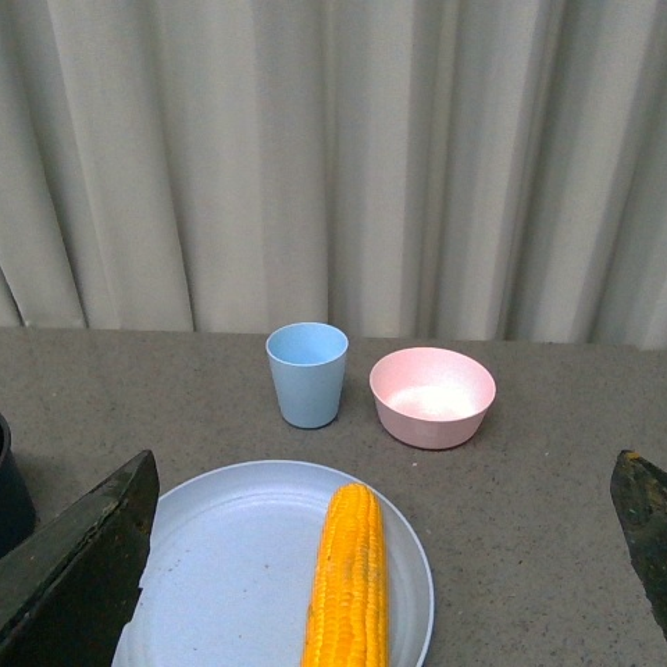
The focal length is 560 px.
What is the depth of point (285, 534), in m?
0.430
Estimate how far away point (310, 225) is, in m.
0.643
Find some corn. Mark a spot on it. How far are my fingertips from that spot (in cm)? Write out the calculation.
Where the fingertips would meet: at (372, 464), depth ≈ 10.0 cm
Corn: at (348, 581), depth ≈ 33.8 cm
Forward = object depth - fingertip depth = 33.8 - 10.0 = 23.8 cm
Right of the fingertips ≈ 0.4 cm
Down from the fingertips ≈ 12.6 cm
Total distance = √(forward² + right² + down²) = √(23.8² + 0.4² + 12.6²) = 26.9 cm
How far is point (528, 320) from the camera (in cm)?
71.5
